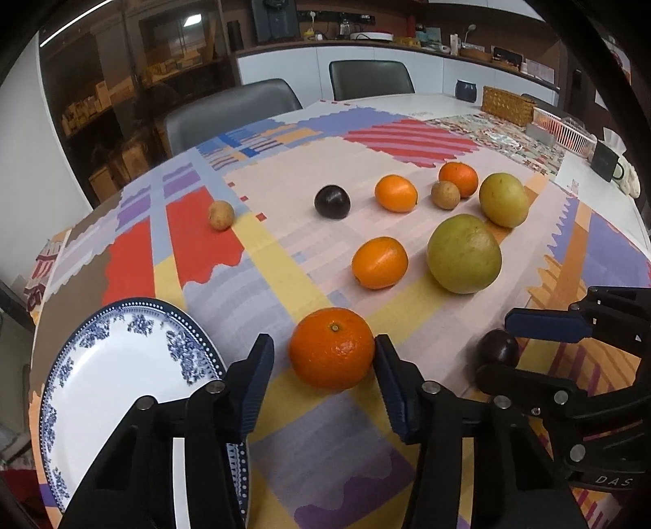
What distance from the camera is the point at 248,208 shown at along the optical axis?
234mm

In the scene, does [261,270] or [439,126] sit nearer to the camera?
[261,270]

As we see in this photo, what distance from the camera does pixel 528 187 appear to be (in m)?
0.231

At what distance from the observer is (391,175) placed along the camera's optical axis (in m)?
0.195

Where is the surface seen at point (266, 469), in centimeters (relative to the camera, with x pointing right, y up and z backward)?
(-2.7, -9.3, -9.2)

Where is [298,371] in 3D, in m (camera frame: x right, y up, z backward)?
(-0.011, -0.041, -0.103)

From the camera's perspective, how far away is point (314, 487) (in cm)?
8.6

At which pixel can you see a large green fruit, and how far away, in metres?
(464, 254), 0.118 metres

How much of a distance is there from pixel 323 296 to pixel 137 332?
137 mm

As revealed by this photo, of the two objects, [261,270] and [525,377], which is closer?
[525,377]

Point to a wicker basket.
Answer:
[507, 106]

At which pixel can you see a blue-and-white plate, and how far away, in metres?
(122,387), 0.116 metres

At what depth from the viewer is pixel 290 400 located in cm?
11.6

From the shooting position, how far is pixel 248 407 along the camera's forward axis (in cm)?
7.3

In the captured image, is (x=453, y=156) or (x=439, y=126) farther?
(x=439, y=126)

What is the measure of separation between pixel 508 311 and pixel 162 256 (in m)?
0.291

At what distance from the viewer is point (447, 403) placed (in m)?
0.065

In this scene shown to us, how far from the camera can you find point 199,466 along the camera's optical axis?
4.1 cm

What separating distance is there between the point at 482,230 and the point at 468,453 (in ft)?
0.391

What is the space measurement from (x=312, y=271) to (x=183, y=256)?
12.3cm
